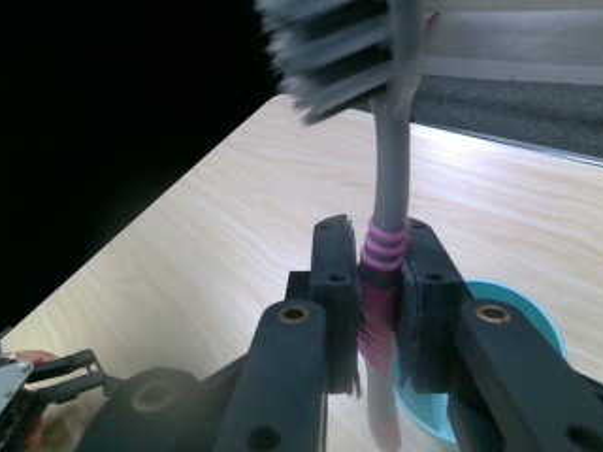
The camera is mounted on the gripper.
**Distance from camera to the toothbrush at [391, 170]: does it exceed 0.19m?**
No.

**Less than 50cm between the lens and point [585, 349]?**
Yes.

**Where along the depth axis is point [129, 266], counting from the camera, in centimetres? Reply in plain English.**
Point [129, 266] appears at a camera distance of 53.8cm.

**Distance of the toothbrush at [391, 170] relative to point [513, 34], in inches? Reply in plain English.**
The distance separating point [513, 34] and the toothbrush at [391, 170] is roughly 74.6in.

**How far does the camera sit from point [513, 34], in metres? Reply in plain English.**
Seen from the camera, point [513, 34] lies at a depth of 1.590m.

